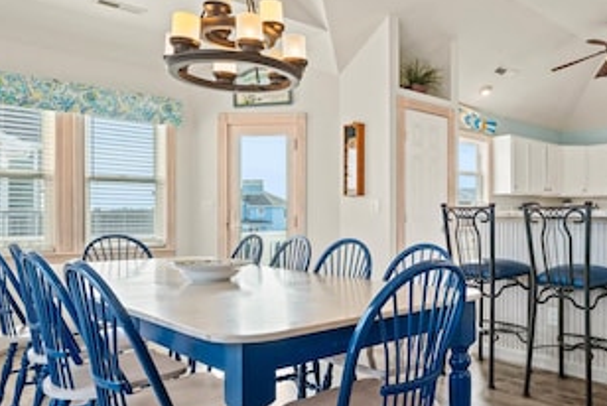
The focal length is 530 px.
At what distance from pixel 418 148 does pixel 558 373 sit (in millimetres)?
2554

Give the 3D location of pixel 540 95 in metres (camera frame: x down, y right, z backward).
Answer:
(-1.48, 3.24, -6.73)

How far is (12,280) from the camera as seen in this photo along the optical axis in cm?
293

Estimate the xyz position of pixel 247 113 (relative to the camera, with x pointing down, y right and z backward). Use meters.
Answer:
(-0.93, -0.51, -5.90)

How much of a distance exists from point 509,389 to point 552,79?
4757 mm

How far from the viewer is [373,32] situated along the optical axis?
16.4ft

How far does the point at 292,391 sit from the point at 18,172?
11.0 feet

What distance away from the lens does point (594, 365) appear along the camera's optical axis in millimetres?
3119

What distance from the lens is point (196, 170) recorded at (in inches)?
244

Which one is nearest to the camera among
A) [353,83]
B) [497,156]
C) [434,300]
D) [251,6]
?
[434,300]

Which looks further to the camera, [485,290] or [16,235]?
[16,235]

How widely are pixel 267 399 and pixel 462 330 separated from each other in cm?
79

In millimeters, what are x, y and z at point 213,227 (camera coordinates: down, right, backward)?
(269, -864, -6034)

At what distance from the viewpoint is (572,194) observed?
730 centimetres

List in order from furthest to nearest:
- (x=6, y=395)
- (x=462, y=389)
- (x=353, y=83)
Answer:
(x=353, y=83) > (x=6, y=395) > (x=462, y=389)

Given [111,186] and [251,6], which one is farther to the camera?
[111,186]

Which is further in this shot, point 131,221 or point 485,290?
point 131,221

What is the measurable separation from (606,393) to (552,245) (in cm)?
102

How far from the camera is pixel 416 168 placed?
507cm

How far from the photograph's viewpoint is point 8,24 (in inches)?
208

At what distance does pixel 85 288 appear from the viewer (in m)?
1.92

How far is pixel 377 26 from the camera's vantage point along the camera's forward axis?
4962 mm

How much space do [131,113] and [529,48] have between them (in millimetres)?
4249
